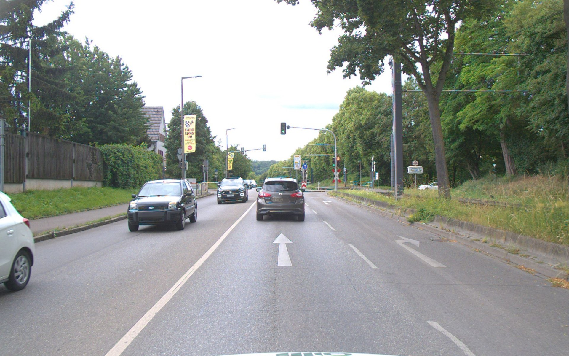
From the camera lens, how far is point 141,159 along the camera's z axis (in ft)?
121

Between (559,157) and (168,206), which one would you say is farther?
(559,157)

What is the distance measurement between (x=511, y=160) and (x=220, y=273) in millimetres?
37724

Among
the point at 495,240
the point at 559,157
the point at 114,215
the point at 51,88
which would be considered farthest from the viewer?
the point at 559,157

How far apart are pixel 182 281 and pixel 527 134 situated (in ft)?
114

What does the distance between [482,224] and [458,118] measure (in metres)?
30.9

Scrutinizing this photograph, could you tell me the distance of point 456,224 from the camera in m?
13.8

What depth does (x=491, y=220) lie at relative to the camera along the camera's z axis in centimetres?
1161

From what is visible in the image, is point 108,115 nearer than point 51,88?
No

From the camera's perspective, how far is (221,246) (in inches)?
421

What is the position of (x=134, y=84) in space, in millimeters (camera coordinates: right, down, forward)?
(-12423, -6968, 38459)

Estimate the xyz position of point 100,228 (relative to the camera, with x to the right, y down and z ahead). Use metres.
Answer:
(-6.52, 1.74, 16.52)

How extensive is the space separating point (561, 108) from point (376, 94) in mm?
47953

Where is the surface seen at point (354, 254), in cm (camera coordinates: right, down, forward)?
(132, 152, 966)

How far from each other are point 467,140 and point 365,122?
24131mm

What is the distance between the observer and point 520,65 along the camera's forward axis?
30.1 m

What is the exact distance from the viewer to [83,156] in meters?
28.1

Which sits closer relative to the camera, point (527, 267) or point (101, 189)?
point (527, 267)

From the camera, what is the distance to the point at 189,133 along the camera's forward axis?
156ft

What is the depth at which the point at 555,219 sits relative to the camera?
29.5 feet

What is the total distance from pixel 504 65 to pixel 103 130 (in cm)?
2946

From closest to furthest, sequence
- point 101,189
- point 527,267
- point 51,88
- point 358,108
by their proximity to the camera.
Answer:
point 527,267
point 51,88
point 101,189
point 358,108

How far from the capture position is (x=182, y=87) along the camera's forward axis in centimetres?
4786
